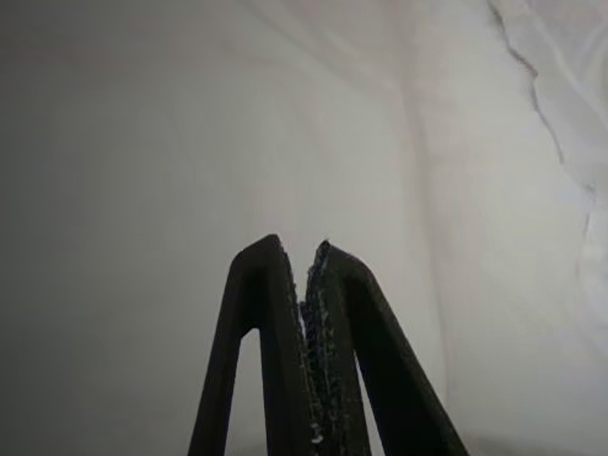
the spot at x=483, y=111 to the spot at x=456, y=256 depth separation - 9 inches
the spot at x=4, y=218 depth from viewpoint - 16 inches
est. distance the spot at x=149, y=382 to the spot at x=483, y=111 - 20 inches
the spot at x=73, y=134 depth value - 18 inches
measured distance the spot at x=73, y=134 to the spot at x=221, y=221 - 4 inches
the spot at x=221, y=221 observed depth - 17 inches
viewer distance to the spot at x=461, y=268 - 21 inches
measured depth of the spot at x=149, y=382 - 15 inches
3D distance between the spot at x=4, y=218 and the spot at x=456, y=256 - 12 inches
